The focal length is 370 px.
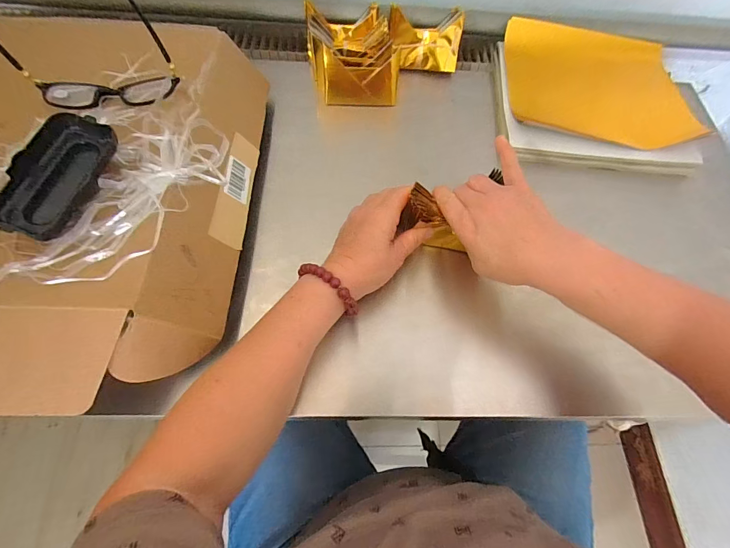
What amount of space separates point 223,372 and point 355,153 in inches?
13.23

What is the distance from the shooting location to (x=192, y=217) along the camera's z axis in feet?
1.15

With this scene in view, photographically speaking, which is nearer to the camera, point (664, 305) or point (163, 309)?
point (664, 305)

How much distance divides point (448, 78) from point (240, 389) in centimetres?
51.0

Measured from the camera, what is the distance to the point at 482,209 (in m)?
0.35

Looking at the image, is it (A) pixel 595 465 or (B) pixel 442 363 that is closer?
(B) pixel 442 363

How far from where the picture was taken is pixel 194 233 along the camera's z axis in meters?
0.35

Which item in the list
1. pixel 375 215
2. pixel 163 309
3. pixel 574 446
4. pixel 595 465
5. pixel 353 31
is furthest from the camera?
pixel 595 465

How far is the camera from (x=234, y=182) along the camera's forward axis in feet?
1.31

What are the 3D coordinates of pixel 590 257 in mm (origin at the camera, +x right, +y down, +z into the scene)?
(174, -13, 282)

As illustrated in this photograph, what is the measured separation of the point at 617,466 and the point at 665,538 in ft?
0.54

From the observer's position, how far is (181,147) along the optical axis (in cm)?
33.8

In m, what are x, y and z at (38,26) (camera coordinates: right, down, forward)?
(-0.358, -0.272, 0.408)

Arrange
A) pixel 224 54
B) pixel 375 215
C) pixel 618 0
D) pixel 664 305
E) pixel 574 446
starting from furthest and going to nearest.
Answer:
1. pixel 618 0
2. pixel 574 446
3. pixel 224 54
4. pixel 375 215
5. pixel 664 305

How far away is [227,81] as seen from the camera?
41.6 centimetres

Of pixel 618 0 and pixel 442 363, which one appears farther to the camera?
pixel 618 0

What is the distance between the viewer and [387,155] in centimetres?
49.9

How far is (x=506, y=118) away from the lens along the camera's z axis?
48.8 centimetres

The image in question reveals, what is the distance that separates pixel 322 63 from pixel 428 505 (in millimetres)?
509

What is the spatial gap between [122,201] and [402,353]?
1.055 ft

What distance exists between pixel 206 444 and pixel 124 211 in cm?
19.7

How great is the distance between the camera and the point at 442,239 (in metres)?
0.46

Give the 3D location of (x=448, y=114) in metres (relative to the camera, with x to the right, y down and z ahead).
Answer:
(0.118, -0.225, 0.514)
